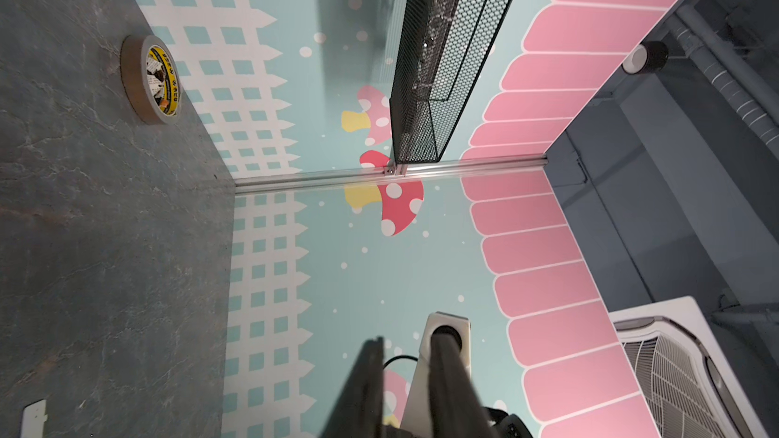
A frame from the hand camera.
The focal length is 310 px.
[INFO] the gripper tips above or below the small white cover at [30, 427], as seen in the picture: above
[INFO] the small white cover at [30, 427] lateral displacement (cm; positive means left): 25.1
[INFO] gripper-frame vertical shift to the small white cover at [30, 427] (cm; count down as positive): 14.7
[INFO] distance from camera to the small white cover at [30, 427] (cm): 21.1
